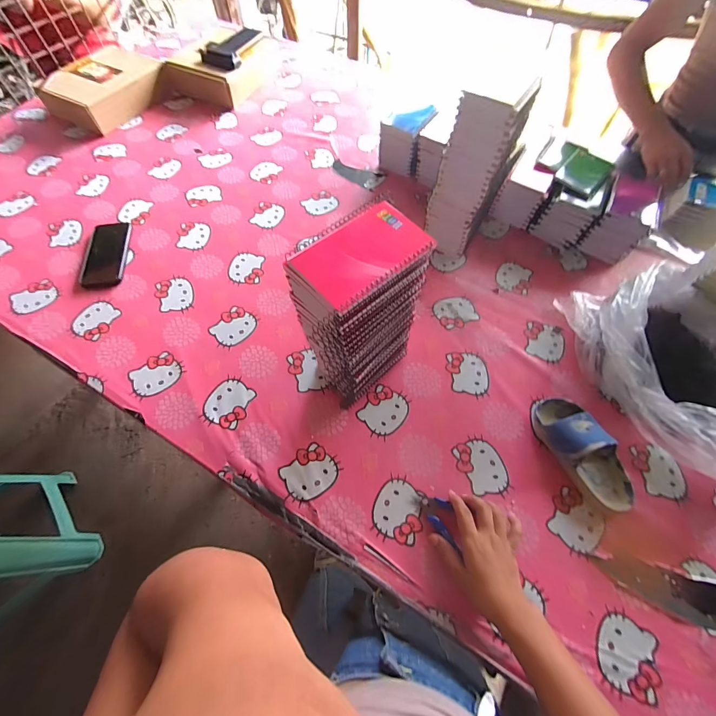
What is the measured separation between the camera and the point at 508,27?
54.01 inches

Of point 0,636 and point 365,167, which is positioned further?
point 0,636

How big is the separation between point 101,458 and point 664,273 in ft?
6.070

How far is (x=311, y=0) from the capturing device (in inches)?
63.33

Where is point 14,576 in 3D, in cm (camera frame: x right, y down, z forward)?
(-102.8, 65.3, 99.5)

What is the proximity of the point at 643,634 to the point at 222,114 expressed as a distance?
1.397m

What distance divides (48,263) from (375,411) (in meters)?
0.739

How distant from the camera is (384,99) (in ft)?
3.313

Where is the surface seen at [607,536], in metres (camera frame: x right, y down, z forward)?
(0.355, 0.254, 0.474)

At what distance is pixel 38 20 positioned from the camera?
0.952 meters

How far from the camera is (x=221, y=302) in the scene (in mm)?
651

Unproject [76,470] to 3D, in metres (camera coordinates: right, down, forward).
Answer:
(-1.120, 0.447, 1.324)

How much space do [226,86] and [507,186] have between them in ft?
2.629

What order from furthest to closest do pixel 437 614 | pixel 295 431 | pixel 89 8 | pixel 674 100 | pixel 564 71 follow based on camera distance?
pixel 564 71
pixel 89 8
pixel 674 100
pixel 295 431
pixel 437 614

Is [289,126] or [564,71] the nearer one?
[289,126]

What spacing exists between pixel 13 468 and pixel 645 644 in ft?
6.250

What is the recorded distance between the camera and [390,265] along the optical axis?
32.8cm

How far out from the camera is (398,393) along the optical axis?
0.569 m

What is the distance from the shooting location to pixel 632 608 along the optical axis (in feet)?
1.429

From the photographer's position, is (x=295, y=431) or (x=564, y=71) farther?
(x=564, y=71)

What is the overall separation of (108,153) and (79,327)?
542 mm

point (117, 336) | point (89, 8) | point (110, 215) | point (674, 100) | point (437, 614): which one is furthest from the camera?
point (89, 8)

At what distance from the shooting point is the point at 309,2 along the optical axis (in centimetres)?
161.4
